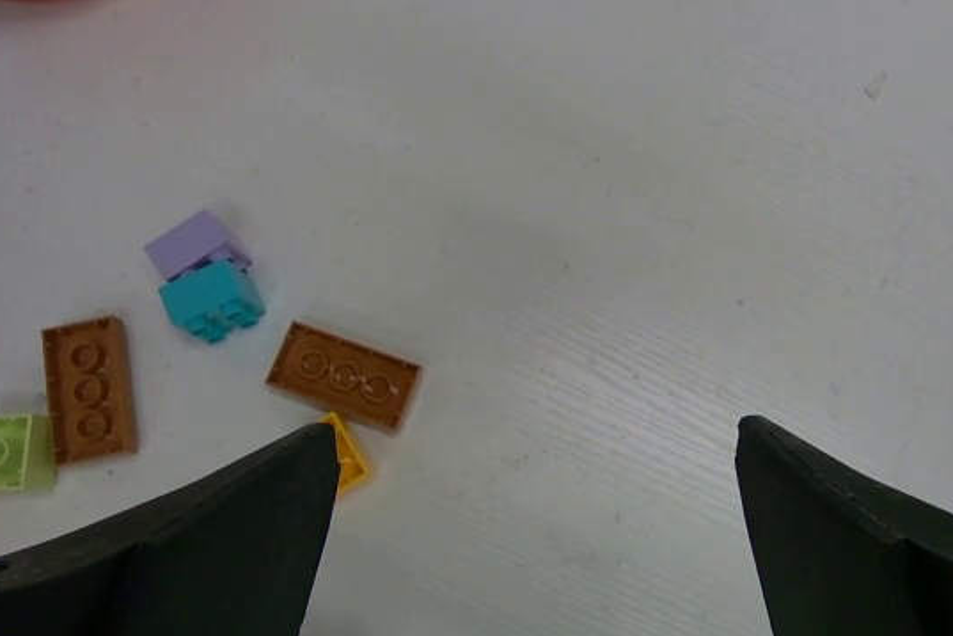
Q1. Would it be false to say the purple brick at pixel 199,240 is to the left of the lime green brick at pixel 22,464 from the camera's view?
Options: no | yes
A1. yes

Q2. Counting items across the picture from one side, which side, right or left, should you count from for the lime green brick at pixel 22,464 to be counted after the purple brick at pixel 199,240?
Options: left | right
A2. right

